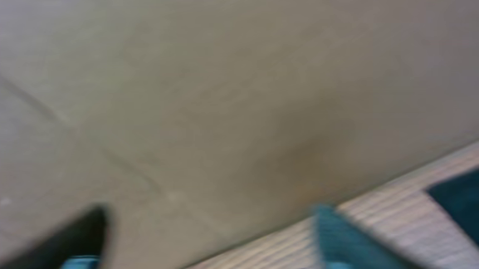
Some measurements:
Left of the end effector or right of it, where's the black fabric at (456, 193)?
right

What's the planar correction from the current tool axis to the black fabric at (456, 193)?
Right: 23.3 cm; down: 10.0 cm.

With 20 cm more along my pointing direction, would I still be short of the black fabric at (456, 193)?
Nope.

